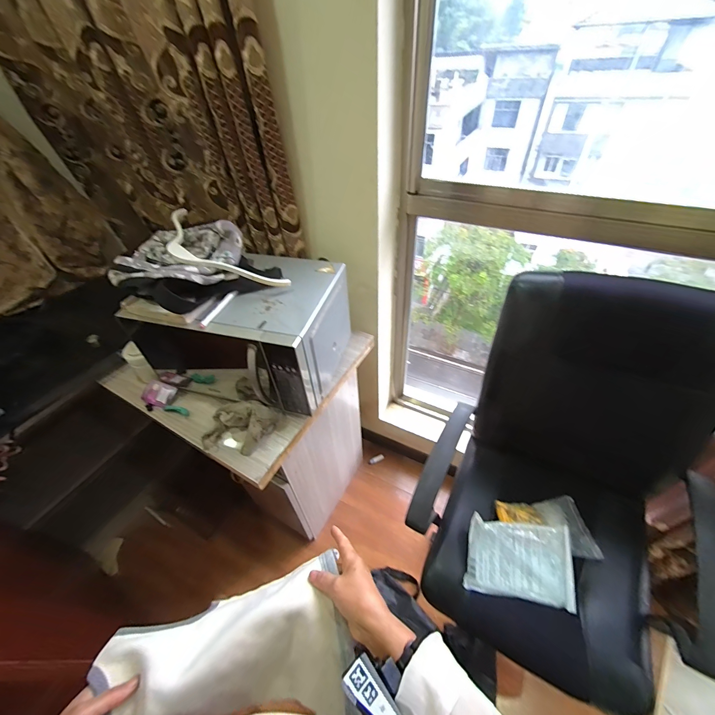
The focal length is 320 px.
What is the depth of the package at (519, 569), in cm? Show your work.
Edge pixels: (467, 557), (574, 571)
True size ≈ 26.9 cm
Apparent size = √((574 − 467)² + (571 − 557)²) = 108 px
Distance = focal length × true size / apparent size = 320 × 26.9 / 108 = 79.7 cm
